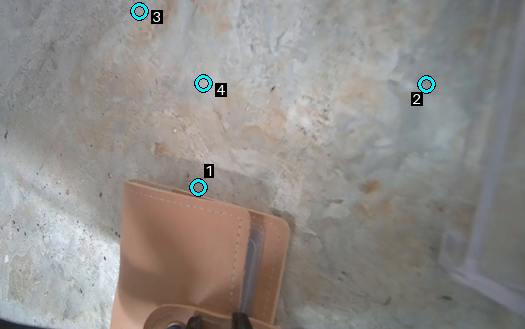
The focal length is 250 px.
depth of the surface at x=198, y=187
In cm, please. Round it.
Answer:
That's 11cm.
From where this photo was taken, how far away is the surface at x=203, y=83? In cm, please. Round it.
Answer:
11cm or so.
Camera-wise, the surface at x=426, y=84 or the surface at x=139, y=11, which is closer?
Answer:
The surface at x=426, y=84.
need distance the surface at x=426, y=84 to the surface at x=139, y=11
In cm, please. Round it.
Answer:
Just about 13cm.
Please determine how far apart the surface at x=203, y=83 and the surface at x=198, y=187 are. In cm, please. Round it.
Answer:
Somewhere around 5cm.
